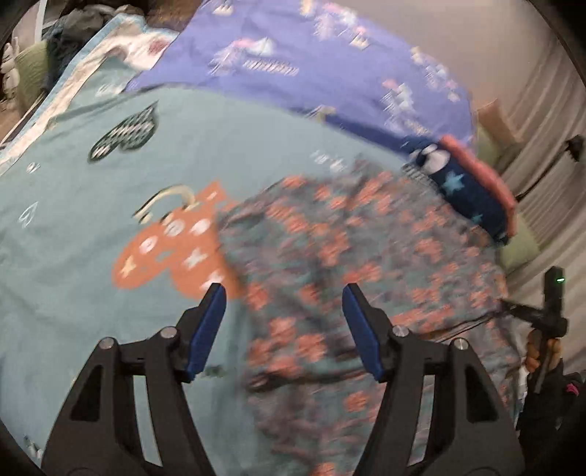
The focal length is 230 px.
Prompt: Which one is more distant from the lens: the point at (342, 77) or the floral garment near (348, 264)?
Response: The point at (342, 77)

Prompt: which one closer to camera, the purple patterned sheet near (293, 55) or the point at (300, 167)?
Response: The point at (300, 167)

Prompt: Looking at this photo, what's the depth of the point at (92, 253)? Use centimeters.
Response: 17.6cm

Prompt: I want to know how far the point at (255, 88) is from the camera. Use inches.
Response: 19.7in

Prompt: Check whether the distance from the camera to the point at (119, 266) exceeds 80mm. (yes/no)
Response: Yes

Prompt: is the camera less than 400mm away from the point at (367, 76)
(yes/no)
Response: No

